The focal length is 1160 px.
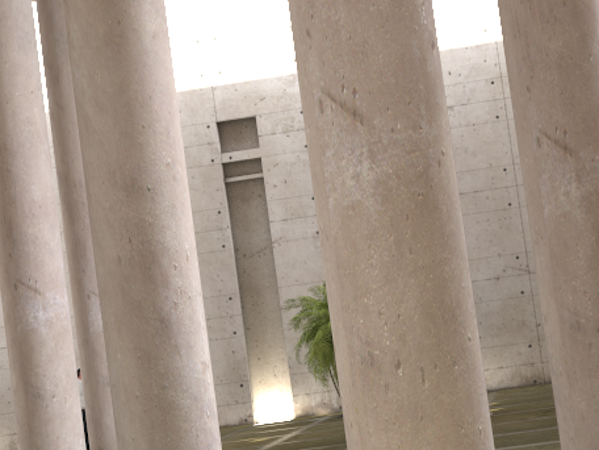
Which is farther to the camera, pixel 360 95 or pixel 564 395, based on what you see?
pixel 564 395

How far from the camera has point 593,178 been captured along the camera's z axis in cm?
825

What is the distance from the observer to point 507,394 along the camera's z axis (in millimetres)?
25303

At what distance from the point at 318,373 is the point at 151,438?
54.7 feet

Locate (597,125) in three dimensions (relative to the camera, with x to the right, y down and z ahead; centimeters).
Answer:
(216, -72, 831)

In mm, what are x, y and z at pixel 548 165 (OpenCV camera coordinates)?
(1809, -438, 8365)

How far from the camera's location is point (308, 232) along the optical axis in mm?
28249

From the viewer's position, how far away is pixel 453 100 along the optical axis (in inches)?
1095

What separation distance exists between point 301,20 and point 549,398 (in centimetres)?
1715

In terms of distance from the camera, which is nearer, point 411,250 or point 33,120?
point 411,250

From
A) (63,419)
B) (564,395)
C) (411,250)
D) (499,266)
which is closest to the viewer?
(411,250)

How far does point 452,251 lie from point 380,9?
1.33 m

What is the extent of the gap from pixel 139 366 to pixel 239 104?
20176 millimetres

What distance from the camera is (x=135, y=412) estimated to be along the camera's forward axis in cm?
905

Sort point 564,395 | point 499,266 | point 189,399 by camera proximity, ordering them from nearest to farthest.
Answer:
point 564,395, point 189,399, point 499,266

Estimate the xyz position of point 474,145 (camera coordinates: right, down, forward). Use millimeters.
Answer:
(4182, -1902, 27620)

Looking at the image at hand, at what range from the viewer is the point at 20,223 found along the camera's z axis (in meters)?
15.0

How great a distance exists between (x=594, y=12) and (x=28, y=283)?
8.80 metres

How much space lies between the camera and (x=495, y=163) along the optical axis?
2749 cm

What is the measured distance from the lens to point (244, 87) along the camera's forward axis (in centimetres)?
2884

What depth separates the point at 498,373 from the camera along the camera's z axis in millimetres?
27081

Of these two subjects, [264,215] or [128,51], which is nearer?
[128,51]

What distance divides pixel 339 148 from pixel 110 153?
3.49 metres
